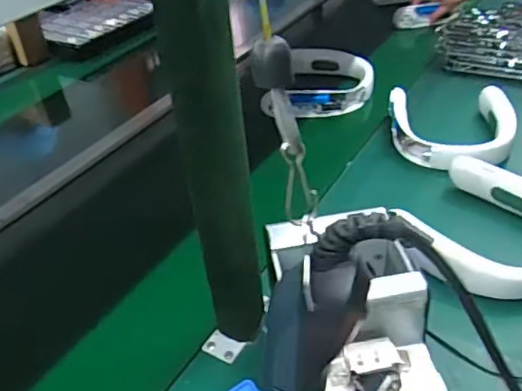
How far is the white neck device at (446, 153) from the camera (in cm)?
89.9
